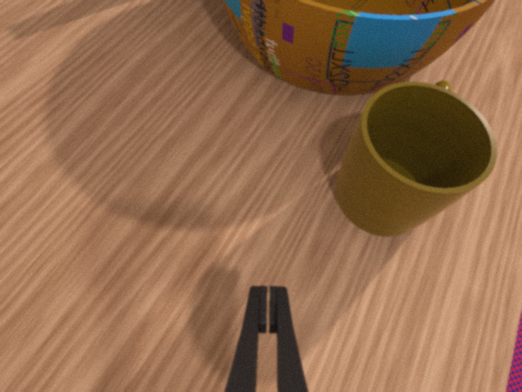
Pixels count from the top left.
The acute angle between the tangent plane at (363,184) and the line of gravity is 2°.
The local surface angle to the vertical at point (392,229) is 5°.
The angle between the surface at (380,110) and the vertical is 1°.
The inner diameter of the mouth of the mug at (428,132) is 2.6 in.
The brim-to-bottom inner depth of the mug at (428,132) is 2.7 in.
